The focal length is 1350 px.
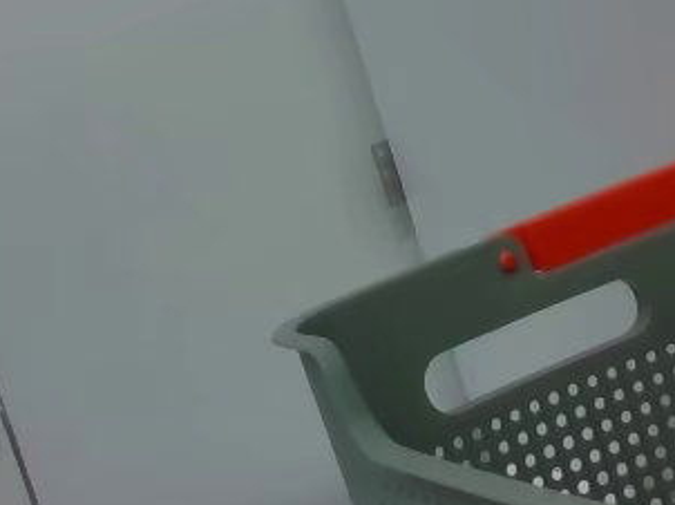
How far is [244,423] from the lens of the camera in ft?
3.00

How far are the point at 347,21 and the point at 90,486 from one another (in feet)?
1.17

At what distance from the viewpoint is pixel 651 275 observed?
24.16 inches

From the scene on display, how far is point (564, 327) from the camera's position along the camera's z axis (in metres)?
0.84

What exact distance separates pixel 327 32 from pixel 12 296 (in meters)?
0.28

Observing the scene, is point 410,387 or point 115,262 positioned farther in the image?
point 115,262

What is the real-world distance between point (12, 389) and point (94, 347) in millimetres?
60

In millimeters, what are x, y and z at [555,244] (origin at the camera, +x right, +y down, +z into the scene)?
(95, -4, 602)

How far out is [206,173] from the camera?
2.960 ft

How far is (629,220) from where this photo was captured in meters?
0.61

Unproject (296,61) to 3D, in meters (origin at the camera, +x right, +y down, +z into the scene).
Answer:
(-0.028, -0.130, 0.916)

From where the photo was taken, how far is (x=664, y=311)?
0.62 meters

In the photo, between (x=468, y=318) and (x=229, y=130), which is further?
(x=229, y=130)

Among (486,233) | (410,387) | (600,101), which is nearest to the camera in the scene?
(410,387)

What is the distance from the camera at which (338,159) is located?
0.93m

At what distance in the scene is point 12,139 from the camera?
865 millimetres

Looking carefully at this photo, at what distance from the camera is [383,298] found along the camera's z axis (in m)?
0.56

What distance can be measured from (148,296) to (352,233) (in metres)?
0.15

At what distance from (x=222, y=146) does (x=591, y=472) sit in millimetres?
394

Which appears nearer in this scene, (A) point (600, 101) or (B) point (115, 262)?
(A) point (600, 101)

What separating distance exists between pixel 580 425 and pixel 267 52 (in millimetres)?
405

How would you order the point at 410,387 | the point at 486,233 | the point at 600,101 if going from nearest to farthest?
the point at 410,387 < the point at 600,101 < the point at 486,233

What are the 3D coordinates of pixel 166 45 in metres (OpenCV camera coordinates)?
(-0.114, -0.138, 0.891)
